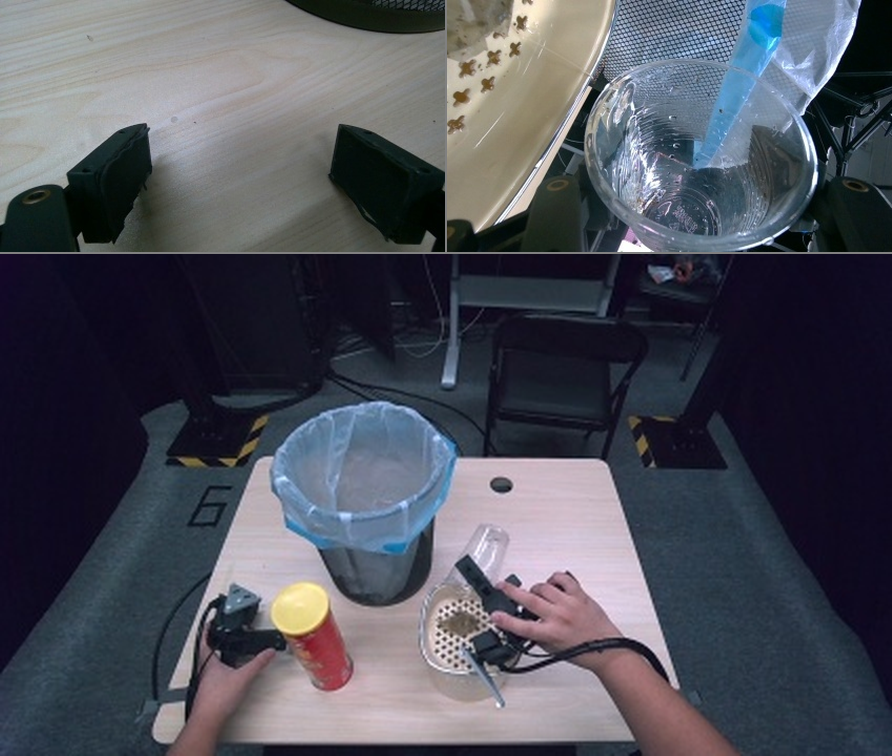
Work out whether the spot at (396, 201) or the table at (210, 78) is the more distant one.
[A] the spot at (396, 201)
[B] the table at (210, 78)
[B]
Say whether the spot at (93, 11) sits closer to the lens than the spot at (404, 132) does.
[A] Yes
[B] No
[B]
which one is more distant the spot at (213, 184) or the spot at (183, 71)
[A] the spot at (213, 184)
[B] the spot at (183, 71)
[B]
